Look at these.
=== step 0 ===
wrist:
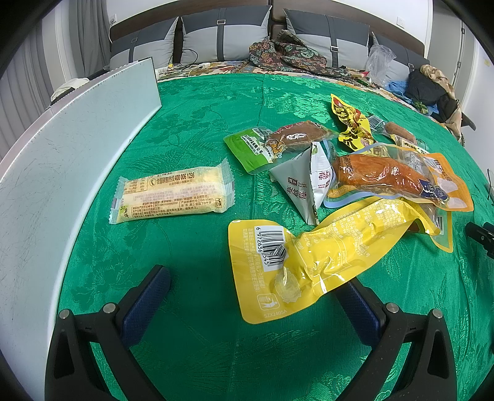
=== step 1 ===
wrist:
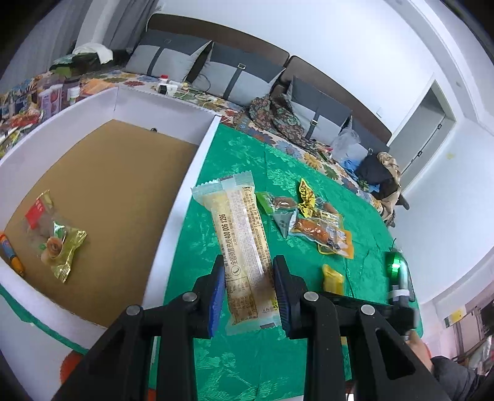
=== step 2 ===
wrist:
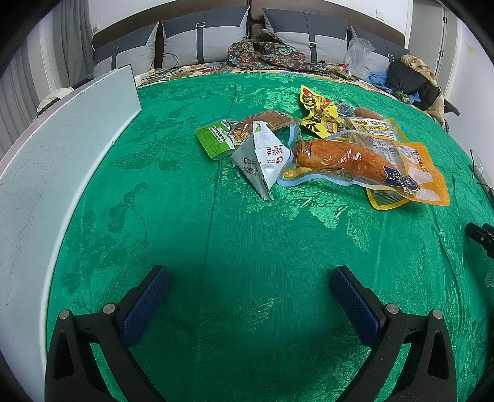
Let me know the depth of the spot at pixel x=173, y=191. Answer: 0.151 metres
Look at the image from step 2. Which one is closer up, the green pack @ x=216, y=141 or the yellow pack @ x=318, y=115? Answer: the green pack
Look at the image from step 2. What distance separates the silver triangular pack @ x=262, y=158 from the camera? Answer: 0.131 metres
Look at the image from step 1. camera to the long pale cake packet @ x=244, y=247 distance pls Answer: 0.115 metres
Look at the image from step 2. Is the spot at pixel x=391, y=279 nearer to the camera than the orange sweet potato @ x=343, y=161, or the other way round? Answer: the spot at pixel x=391, y=279
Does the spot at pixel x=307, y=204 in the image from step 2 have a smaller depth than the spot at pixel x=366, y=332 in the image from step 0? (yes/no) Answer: no
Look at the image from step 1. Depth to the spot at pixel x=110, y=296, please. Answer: 0.166 metres
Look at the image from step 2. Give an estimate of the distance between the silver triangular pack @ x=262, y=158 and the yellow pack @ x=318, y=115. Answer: 0.153 metres
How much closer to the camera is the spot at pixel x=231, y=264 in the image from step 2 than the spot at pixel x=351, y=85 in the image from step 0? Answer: 0.524 metres
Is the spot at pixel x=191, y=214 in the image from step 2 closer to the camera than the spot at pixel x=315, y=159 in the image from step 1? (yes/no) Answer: yes
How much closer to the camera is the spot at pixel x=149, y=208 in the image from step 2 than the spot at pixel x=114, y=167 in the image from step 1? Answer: 0.148 metres
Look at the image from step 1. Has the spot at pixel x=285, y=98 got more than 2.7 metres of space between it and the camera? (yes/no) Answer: no
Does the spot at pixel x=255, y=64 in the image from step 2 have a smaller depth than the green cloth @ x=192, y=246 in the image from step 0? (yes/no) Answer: no
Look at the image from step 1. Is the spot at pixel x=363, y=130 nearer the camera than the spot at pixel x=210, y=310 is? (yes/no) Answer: no
